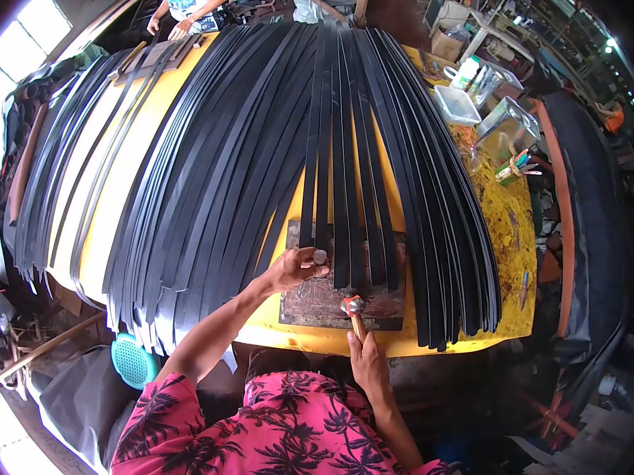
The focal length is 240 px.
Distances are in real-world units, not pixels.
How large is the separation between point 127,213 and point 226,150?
35.4 centimetres

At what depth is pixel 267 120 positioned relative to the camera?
643 mm

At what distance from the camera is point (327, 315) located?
21.24 inches

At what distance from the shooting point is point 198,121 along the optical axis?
62.1 cm

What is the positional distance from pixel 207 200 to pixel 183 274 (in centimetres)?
19.6

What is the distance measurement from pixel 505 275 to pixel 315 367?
65.3 cm

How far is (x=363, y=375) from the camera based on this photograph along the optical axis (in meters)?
0.395

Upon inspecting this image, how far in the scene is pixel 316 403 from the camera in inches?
14.66

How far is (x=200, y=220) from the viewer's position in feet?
1.852

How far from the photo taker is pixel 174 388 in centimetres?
23.0

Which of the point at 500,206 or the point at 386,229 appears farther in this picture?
the point at 500,206

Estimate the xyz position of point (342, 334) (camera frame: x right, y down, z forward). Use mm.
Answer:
(61, 230, 544)

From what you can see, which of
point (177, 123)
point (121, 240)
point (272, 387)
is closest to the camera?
point (272, 387)

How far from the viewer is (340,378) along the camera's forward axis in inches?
21.10

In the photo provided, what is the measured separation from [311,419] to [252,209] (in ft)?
1.590

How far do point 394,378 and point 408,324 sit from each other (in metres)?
0.949

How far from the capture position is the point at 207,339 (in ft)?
1.137

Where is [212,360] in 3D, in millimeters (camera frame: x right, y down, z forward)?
(-183, 214, 358)

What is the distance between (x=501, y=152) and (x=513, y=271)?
1.406 feet

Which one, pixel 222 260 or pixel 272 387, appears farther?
pixel 222 260

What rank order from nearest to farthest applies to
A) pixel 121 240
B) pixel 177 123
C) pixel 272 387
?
1. pixel 272 387
2. pixel 121 240
3. pixel 177 123

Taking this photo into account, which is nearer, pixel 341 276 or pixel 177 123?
pixel 341 276

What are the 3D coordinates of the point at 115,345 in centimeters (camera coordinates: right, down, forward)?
(-88.0, 46.0, 70.9)
